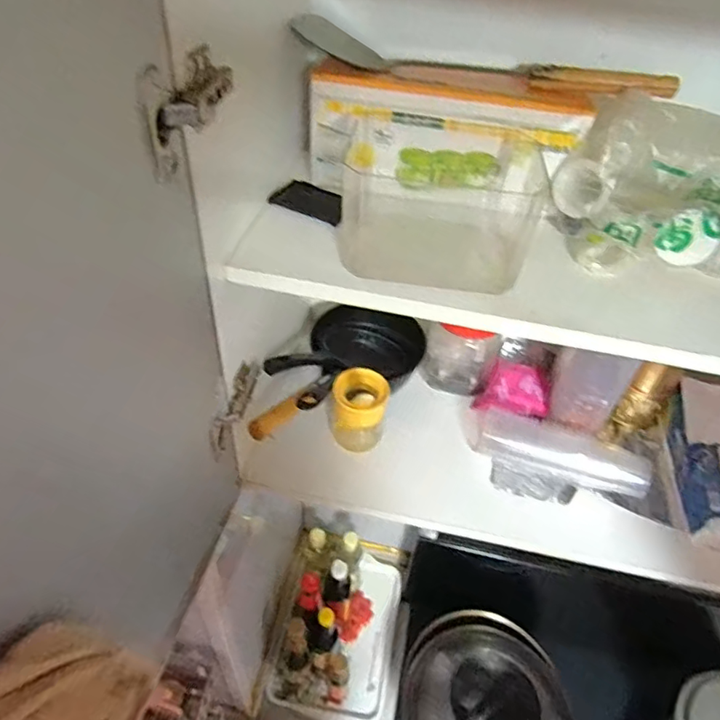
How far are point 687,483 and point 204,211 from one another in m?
0.647

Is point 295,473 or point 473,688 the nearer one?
point 295,473

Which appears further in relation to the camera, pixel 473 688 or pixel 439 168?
pixel 473 688

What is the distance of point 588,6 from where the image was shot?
2.105ft

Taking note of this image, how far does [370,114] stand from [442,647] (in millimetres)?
1038

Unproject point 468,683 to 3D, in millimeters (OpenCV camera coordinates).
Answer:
(211, 625, 1075)

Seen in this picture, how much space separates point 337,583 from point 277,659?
8.25 inches

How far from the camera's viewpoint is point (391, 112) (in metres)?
0.511

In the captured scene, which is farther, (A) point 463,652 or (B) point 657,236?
(A) point 463,652

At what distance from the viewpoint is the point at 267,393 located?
755 mm

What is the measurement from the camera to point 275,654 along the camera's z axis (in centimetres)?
121.9

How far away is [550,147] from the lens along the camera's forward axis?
0.513 meters

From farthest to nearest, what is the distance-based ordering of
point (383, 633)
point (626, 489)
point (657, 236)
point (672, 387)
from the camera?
point (383, 633) → point (672, 387) → point (626, 489) → point (657, 236)

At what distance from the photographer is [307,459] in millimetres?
811

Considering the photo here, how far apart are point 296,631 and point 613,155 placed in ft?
3.206

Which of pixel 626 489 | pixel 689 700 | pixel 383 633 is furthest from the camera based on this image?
pixel 383 633

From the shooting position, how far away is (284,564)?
126.3 centimetres

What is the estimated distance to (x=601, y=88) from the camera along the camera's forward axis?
0.506 meters

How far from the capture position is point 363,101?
0.507 metres

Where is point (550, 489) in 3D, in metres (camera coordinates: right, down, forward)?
(0.244, 0.163, 0.687)

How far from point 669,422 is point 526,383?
0.200 m

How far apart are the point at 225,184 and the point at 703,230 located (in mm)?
434

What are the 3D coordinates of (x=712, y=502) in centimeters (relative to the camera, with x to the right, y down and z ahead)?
(41.4, 16.7, 62.4)
